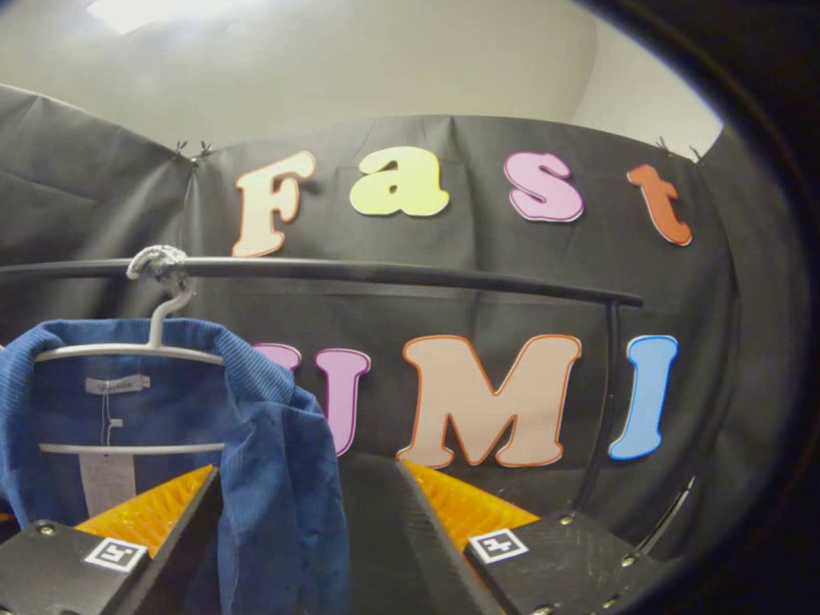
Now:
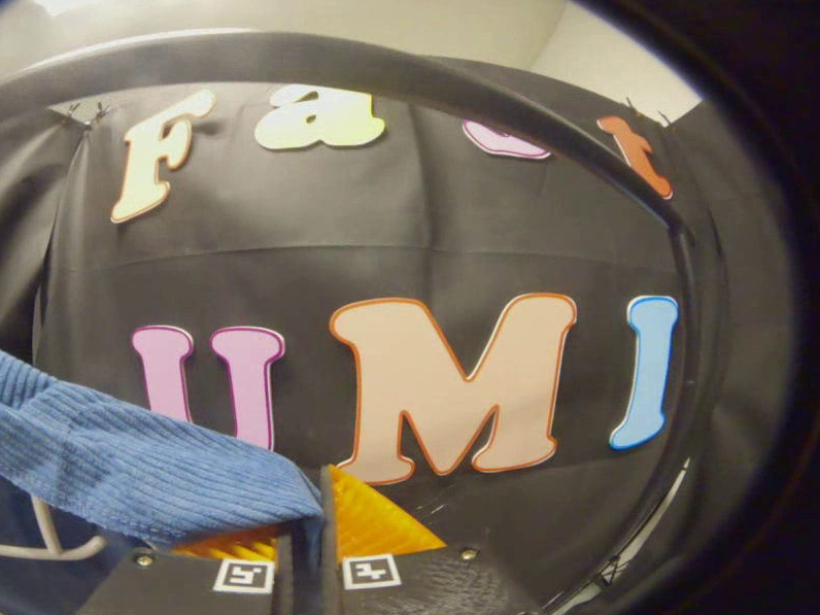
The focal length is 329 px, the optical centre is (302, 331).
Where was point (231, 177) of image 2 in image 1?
[333, 234]
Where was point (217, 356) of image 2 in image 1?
[319, 369]
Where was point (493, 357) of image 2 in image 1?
[515, 379]
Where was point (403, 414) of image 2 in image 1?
[448, 416]
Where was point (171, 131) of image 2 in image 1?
[280, 186]
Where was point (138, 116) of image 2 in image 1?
[246, 164]
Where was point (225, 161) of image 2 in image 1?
[327, 219]
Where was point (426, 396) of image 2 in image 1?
[466, 404]
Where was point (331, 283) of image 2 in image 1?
[405, 323]
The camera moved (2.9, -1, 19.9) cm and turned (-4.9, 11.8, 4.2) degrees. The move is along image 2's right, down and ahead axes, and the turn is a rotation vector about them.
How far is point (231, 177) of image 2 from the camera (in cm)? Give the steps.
Same point in image 1: (333, 234)
Lens distortion: too large to triangulate
Depth ≈ 52.6 cm
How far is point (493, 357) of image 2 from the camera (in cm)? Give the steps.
Same point in image 1: (515, 379)
Lens distortion: too large to triangulate
Depth ≈ 37.2 cm
